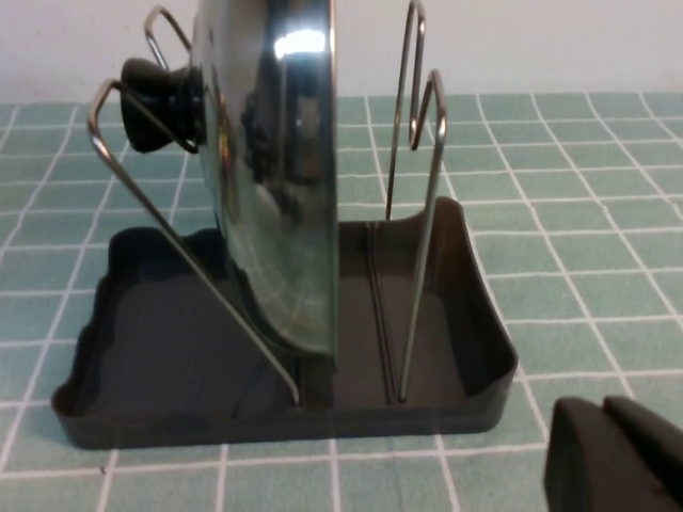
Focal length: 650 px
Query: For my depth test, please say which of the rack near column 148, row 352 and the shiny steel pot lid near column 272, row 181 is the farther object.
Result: rack
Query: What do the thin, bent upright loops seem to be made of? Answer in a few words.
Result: Shiny metal wire
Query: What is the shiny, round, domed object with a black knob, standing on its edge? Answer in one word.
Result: Lid
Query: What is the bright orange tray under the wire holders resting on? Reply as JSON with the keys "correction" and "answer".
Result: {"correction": "The tray is dark brown or black, not bright orange.", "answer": "a green surface with a grid of pale lines"}
